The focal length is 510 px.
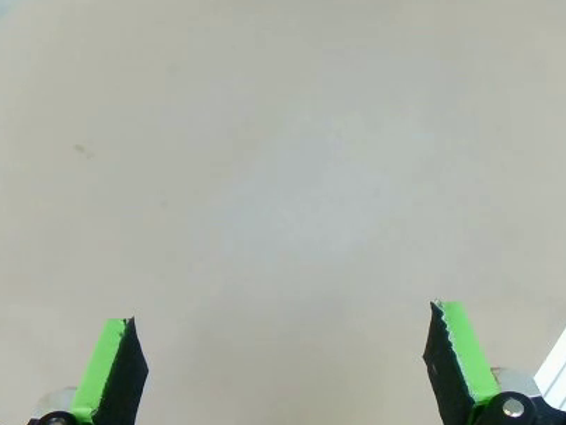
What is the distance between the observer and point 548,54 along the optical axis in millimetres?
429

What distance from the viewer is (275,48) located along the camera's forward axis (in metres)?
0.429

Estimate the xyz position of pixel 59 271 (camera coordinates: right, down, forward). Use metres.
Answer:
(-0.192, 0.052, 0.408)

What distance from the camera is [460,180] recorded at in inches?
16.35

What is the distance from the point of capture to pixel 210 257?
40.9 cm

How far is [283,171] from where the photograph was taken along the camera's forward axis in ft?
1.367

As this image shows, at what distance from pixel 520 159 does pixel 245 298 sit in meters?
0.268

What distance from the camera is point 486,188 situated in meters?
0.415

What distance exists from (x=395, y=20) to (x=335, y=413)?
34.6 cm

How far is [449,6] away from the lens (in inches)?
17.09

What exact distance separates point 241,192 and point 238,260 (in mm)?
55

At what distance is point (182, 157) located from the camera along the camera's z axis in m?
0.419

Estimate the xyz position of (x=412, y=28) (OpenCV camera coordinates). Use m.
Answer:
(0.118, -0.166, 0.431)

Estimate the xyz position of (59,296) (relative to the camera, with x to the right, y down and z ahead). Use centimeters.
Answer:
(-19.2, 7.4, 40.6)

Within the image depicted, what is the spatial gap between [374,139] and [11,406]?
1.318 ft

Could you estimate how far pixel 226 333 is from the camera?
40.2 centimetres

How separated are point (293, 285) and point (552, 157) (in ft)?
0.857

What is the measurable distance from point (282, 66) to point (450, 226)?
198mm
